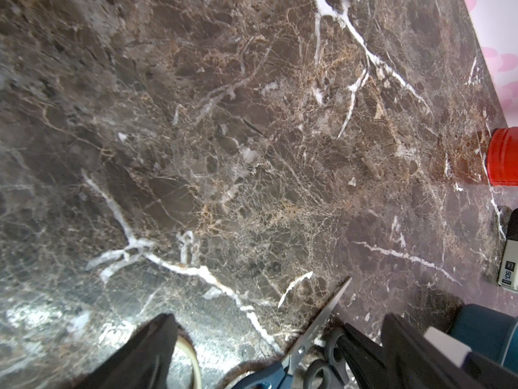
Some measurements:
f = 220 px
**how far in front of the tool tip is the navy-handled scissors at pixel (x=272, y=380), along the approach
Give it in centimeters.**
3.9cm

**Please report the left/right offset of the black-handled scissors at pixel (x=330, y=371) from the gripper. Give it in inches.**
right by 2.0in

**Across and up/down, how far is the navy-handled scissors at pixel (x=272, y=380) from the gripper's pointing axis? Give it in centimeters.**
left by 0.4cm, down by 11.9cm

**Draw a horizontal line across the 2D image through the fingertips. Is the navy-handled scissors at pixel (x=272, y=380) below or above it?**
below

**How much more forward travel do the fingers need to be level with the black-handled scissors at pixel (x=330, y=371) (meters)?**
0.060m

